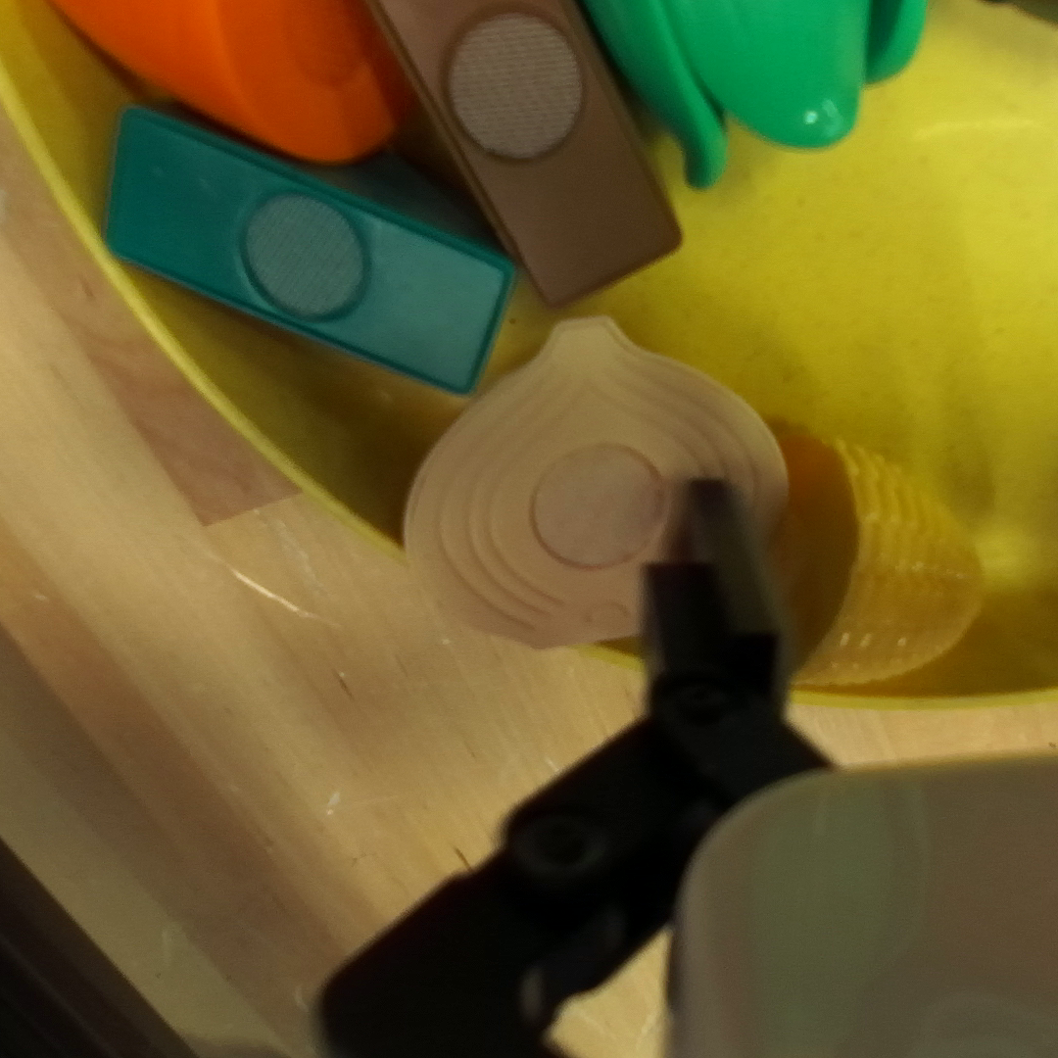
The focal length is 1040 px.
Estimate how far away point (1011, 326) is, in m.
0.159
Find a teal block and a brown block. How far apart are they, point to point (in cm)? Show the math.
Teal block: at (305, 256), depth ≈ 13.1 cm
Brown block: at (527, 147), depth ≈ 12.2 cm
Difference in the image plane ≈ 3.0 cm
Depth difference = 13.1 − 12.2 = 0.9 cm
Distance = √(difference in the image plane² + depth difference²) = √(3.0² + 0.9²) = 3.1 cm
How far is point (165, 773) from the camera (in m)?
0.227
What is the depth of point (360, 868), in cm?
23.9
